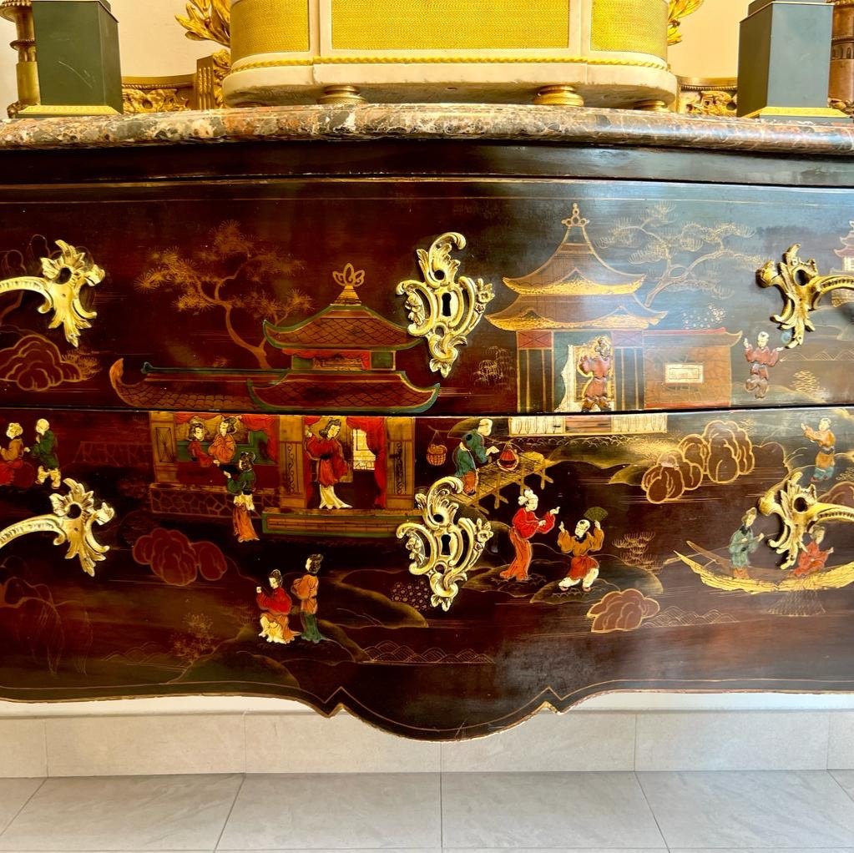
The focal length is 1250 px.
Q1. Please estimate the real-world length of the gilded rope molding, taking its longest visible dimension. Answer in meters. Digits only.
A1. 0.40

Q2. If I'm looking through this camera, how far away is the gilded rope molding (meters)? Digits only.
A2. 1.16

